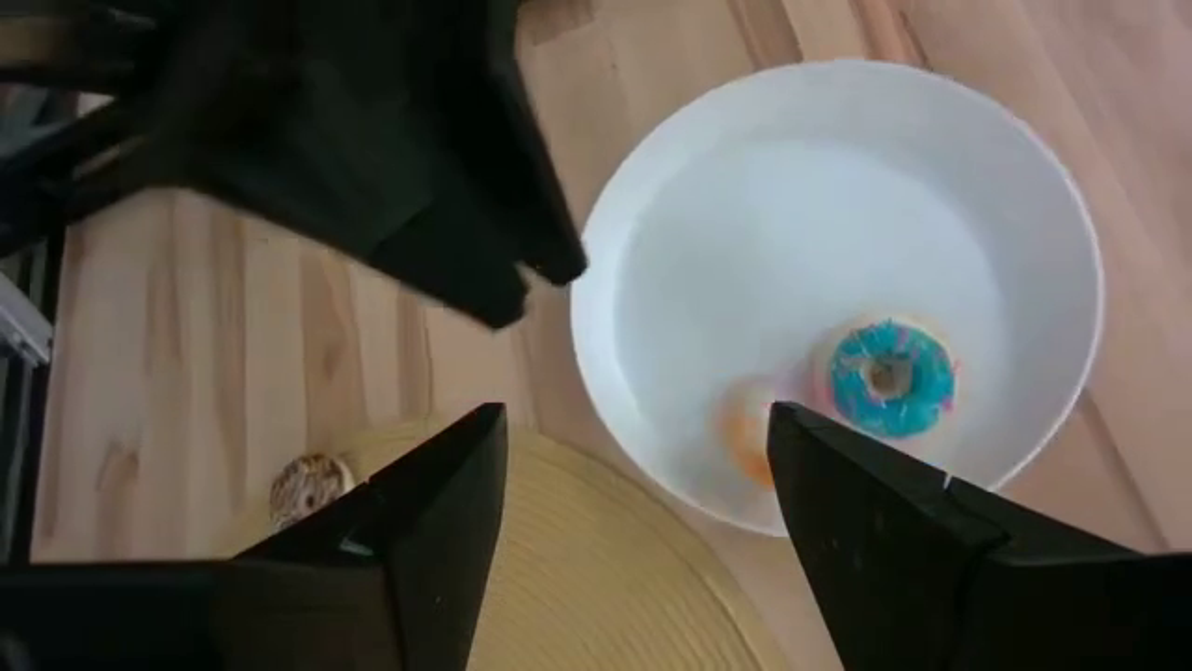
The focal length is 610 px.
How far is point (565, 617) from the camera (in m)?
0.261
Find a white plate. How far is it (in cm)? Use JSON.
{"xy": [842, 192], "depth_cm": 26.2}
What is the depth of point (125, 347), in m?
0.411
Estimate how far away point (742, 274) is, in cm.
26.9
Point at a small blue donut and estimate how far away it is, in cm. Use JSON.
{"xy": [891, 369], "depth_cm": 22.5}
